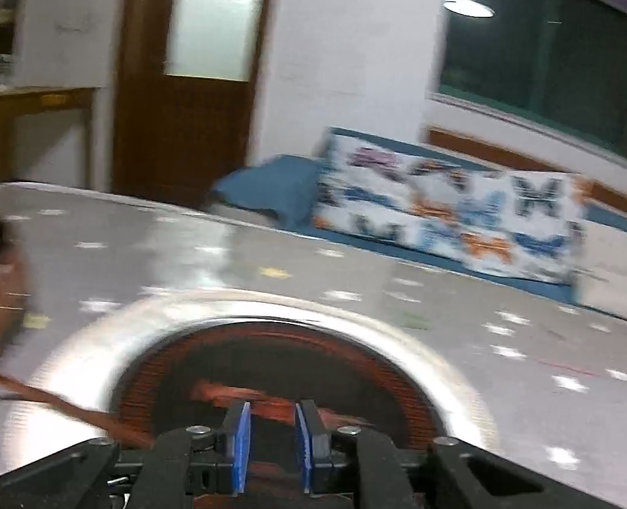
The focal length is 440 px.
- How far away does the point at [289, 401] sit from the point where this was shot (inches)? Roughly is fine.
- 11 in
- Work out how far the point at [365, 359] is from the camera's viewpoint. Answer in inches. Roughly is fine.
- 13 in
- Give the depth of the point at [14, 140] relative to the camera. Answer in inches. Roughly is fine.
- 90 in
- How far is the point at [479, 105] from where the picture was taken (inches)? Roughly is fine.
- 92 in
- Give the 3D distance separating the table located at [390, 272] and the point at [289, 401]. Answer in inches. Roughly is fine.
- 11 in
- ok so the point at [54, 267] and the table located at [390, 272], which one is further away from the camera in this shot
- The table located at [390, 272]
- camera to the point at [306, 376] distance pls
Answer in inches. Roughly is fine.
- 12 in
